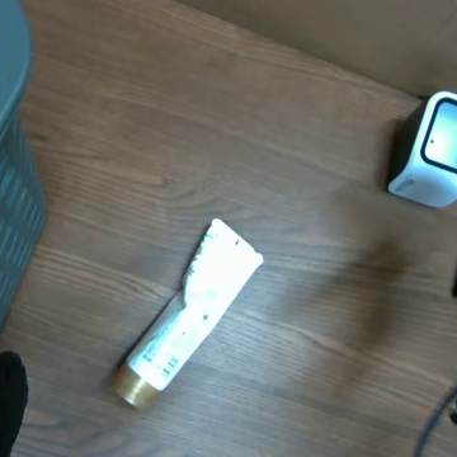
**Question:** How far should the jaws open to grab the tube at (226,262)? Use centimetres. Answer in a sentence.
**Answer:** The width of the tube at (226,262) is 5.6 centimetres.

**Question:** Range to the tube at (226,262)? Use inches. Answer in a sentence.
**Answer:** The distance from the camera to the tube at (226,262) is 18.3 inches.

